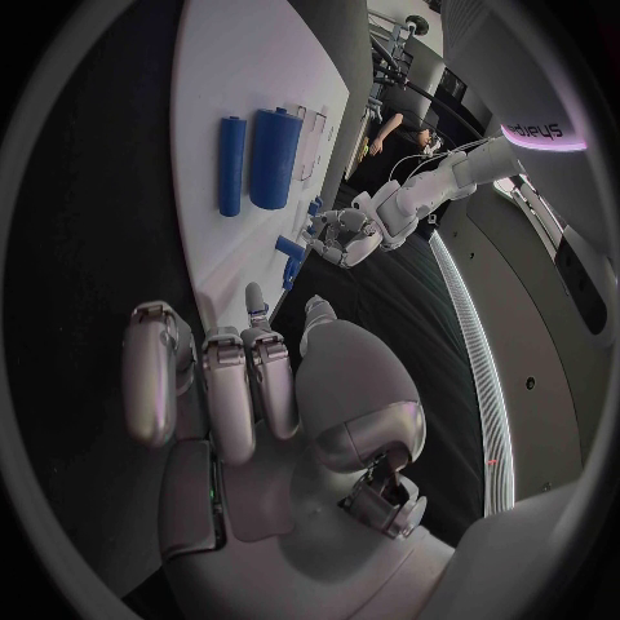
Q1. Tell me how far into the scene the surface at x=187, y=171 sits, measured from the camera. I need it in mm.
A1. 70 mm

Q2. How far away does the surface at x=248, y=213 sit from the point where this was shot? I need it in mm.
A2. 147 mm

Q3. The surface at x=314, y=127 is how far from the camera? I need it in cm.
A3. 14.9 cm

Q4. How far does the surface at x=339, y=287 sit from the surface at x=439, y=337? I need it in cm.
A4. 104.7 cm

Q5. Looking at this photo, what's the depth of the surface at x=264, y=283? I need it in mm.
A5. 228 mm

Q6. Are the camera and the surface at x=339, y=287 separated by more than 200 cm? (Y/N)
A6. N

